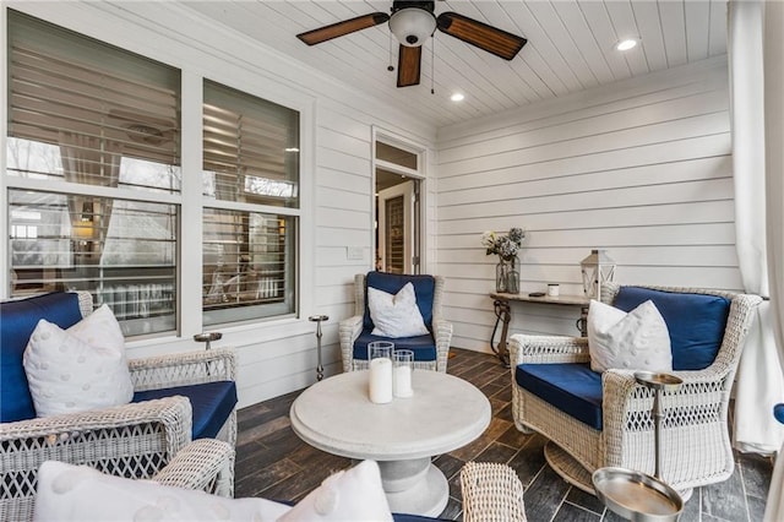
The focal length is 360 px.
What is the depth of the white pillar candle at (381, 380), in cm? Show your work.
Edge pixels: (380, 357), (380, 404)
Real size ≈ 20.5 cm
Size in the image = 404 - 357 = 47 px
Depth = focal length · real size / size in the image = 360 · 20.5 / 47 = 157.0 cm
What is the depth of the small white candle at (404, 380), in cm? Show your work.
Edge pixels: (402, 366), (403, 398)
Real size ≈ 14.8 cm
Size in the image = √((403 - 402)² + (398 - 366)²) = 32 px
Depth = focal length · real size / size in the image = 360 · 14.8 / 32 = 166.5 cm
